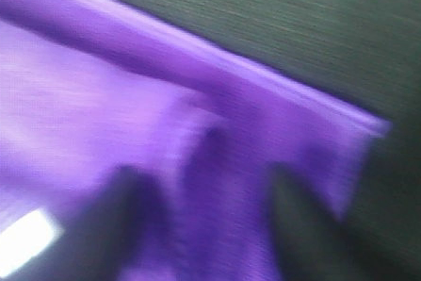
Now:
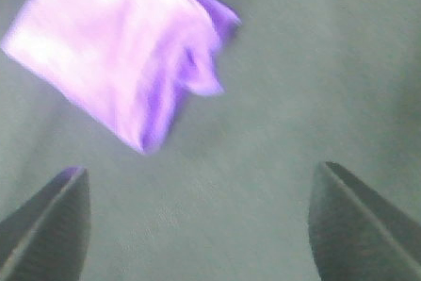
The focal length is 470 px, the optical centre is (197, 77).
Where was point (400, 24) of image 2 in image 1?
out of view
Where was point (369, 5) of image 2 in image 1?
out of view
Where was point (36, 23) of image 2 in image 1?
out of view
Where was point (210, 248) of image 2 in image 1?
out of view
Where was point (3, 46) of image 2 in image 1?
out of view
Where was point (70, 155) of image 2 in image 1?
out of view
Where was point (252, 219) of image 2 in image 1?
out of view
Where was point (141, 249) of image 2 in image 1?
out of view
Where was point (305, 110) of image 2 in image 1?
out of view
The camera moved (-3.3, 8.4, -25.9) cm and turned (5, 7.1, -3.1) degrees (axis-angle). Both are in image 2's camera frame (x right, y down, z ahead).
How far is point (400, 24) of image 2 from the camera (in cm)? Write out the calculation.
Same point in image 1: out of view, so can't triangulate
Estimated depth ≈ 39.2 cm
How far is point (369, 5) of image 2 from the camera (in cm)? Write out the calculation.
Same point in image 1: out of view, so can't triangulate
Estimated depth ≈ 39.7 cm
